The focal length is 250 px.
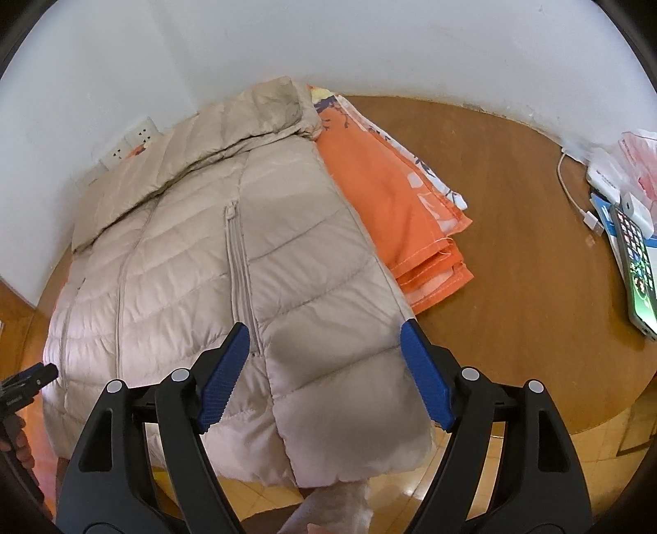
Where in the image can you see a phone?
(637, 270)

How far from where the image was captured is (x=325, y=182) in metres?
0.197

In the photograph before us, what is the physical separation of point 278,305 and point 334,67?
461mm

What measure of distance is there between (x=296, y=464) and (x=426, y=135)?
0.361 meters

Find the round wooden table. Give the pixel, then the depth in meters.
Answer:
(513, 246), 0.169 meters

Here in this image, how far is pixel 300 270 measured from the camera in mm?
152

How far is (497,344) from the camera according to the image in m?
0.132

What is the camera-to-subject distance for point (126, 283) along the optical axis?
0.191 m

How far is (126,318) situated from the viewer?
16.7cm

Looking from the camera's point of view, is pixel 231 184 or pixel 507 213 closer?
pixel 507 213

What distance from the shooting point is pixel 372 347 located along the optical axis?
0.118 metres

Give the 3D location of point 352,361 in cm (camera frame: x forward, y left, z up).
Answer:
(11.7, -1.4, -4.7)

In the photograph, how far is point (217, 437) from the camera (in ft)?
0.344

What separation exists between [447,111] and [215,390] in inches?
18.02

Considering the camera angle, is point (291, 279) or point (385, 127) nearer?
point (291, 279)

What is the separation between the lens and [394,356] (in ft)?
0.374

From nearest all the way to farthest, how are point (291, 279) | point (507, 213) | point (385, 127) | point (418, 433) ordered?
point (418, 433) → point (291, 279) → point (507, 213) → point (385, 127)

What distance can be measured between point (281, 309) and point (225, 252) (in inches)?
2.71

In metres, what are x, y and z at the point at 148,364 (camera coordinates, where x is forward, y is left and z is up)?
(0.136, 0.123, -0.070)
